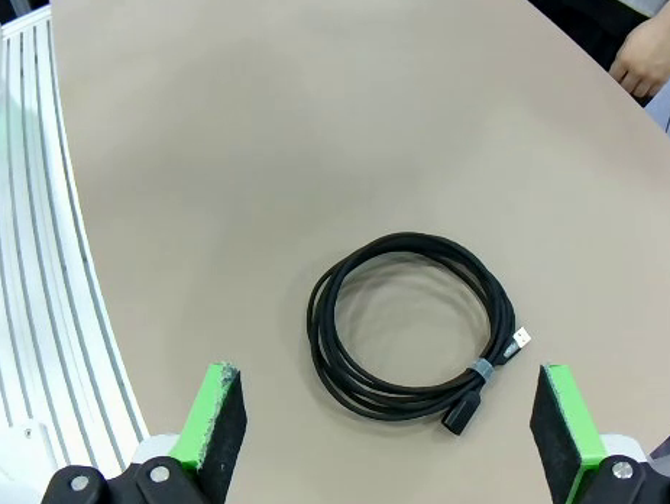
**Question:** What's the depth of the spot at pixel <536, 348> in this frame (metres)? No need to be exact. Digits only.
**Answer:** 0.39

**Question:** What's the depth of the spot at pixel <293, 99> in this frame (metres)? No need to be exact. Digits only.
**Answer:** 0.52

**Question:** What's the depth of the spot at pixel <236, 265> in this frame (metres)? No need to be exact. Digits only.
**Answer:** 0.42

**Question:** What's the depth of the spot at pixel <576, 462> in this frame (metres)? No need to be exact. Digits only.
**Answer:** 0.09

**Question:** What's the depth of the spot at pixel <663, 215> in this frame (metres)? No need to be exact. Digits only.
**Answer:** 0.45

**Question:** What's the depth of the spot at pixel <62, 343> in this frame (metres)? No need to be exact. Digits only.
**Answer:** 0.54

